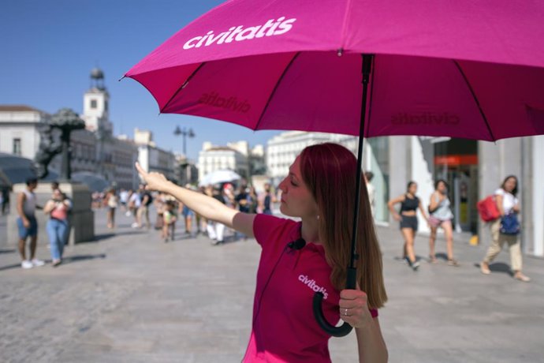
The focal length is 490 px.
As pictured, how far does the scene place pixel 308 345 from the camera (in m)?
1.71

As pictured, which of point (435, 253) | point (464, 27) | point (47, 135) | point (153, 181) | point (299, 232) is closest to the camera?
point (464, 27)

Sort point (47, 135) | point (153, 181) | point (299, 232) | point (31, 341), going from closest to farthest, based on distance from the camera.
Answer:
point (299, 232) < point (153, 181) < point (31, 341) < point (47, 135)

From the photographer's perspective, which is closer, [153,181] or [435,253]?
[153,181]

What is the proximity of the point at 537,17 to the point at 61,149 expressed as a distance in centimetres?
1557

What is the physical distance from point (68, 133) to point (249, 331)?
1184cm

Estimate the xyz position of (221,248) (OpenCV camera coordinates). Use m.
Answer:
(-1.29, 1.73, 12.56)

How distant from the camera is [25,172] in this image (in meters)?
26.3

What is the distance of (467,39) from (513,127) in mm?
1314

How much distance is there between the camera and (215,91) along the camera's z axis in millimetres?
2512

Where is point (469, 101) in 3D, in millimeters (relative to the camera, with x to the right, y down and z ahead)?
(1024, -415, 2535)

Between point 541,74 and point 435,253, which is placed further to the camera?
point 435,253

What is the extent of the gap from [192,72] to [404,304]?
16.0ft

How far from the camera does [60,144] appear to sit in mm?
15203

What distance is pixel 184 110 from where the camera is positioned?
261cm

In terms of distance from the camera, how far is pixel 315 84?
2682 millimetres

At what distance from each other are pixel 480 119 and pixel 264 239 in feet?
4.59

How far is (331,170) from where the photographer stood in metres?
1.77

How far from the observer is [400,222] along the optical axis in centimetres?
948

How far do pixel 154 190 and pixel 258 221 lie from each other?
603mm

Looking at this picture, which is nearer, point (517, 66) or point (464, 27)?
point (464, 27)

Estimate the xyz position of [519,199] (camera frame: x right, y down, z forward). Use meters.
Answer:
(5.57, 0.40, 10.99)

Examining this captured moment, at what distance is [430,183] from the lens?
53.5 ft
